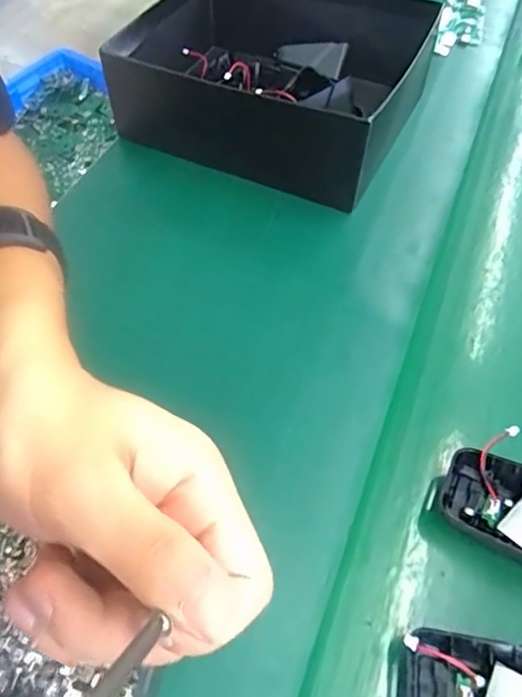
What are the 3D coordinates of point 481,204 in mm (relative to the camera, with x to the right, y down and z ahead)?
(176, -120, 445)

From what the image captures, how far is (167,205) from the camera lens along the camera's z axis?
1.469 feet

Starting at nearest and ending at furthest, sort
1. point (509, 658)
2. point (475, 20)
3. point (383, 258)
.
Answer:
point (509, 658) < point (383, 258) < point (475, 20)

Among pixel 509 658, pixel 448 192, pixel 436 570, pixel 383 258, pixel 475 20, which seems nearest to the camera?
pixel 509 658

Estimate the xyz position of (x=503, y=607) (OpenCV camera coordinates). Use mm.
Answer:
(116, 123, 298)

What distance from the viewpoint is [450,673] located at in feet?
0.897

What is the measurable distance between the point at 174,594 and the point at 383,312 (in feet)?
0.852

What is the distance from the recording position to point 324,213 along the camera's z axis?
0.422 m

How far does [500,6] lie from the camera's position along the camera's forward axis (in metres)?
0.587

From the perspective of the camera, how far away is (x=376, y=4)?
453mm

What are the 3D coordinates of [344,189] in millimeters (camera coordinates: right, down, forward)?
(62, -122, 403)

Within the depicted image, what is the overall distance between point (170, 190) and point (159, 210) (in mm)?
21

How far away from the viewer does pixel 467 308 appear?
0.387 m

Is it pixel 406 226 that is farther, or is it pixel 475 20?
pixel 475 20

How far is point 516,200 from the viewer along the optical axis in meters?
0.449

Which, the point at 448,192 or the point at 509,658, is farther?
the point at 448,192

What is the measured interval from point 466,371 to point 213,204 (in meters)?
0.225

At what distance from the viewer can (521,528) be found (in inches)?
11.87

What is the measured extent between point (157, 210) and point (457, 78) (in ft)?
1.079

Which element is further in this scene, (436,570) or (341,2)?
(341,2)

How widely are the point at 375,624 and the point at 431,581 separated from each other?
0.121 ft

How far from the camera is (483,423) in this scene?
0.346m

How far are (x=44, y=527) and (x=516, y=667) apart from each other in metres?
0.220
